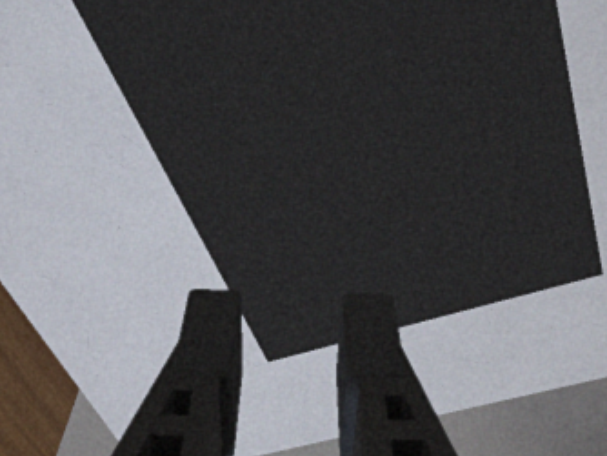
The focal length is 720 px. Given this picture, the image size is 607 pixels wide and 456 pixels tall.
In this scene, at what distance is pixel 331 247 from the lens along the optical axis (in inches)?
22.82

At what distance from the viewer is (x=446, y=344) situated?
2.098 ft

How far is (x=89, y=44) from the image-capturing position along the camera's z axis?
19.07 inches

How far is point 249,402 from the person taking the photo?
68.3 centimetres
